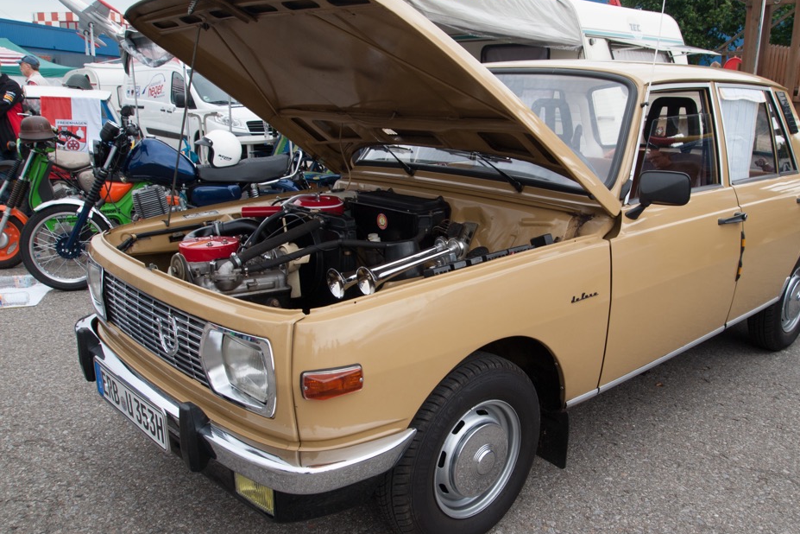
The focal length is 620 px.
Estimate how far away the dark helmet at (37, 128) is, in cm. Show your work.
Edge pixels: (18, 135), (55, 135)
Real size ≈ 34.8 cm
Size in the image = 55 - 18 = 37 px
Distance from the camera = focal length * real size / size in the image = 620 * 34.8 / 37 = 583.1 cm
